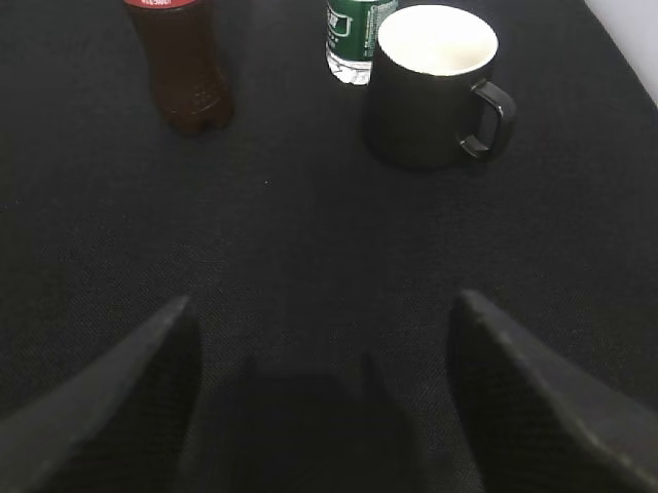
From the viewpoint of this photo, the black mug at (432, 86) is 33.7 centimeters away.
A string stretched from the surface at (135, 243) to the black mug at (432, 86) would measure 22.7 centimeters.
From the lens, the surface at (389, 332) is about 30.8 centimeters away.
From where the picture was taken, the surface at (135, 243) is about 34.7 centimeters away.
Measured from the camera, the surface at (552, 353) is 9.1 centimeters away.
Along the optical axis, the surface at (101, 164) is offset behind the surface at (212, 356) by 9.1 centimeters.
Between the surface at (403, 341) and the surface at (212, 356), the distance is 11.4 centimeters.
